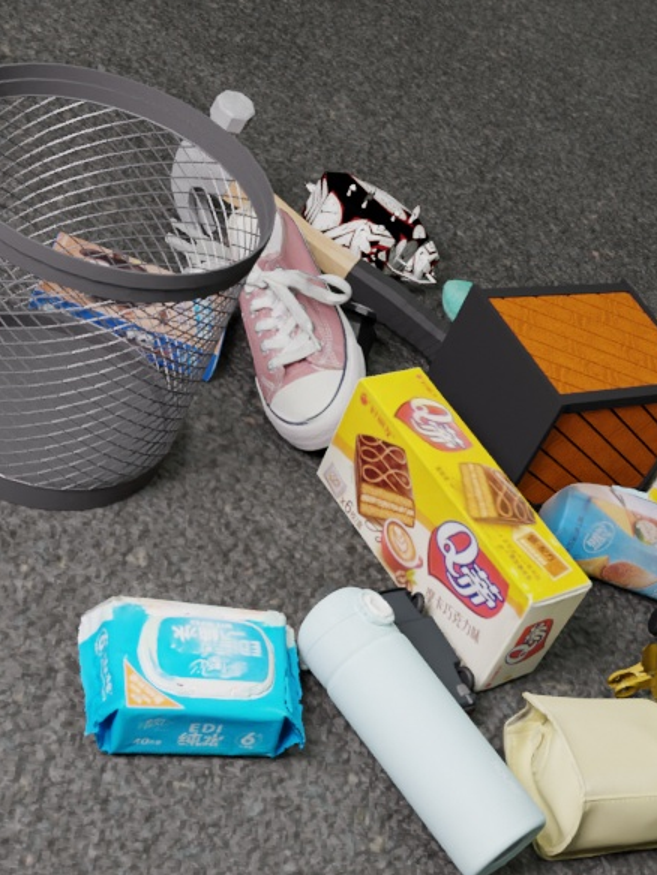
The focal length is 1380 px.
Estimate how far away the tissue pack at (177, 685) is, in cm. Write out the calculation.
Edges: (80, 675), (300, 675)
True span ≈ 14.0 cm
Apparent span = 300 − 80 = 220 px
Distance = focal length × true span / apparent span = 1380 × 14.0 / 220 = 87.8 cm
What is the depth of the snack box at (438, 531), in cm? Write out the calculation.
Edges: (352, 395), (548, 651)
True span ≈ 24.2 cm
Apparent span = √((548 − 352)² + (651 − 395)²) = 322 px
Distance = focal length × true span / apparent span = 1380 × 24.2 / 322 = 103.7 cm
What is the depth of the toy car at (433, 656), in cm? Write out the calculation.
Edges: (392, 588), (473, 711)
True span ≈ 10.5 cm
Apparent span = √((473 − 392)² + (711 − 588)²) = 147 px
Distance = focal length × true span / apparent span = 1380 × 10.5 / 147 = 98.6 cm
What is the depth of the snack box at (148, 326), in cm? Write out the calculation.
Edges: (38, 283), (219, 361)
True span ≈ 16.0 cm
Apparent span = √((219 − 38)² + (361 − 283)²) = 197 px
Distance = focal length × true span / apparent span = 1380 × 16.0 / 197 = 112.1 cm
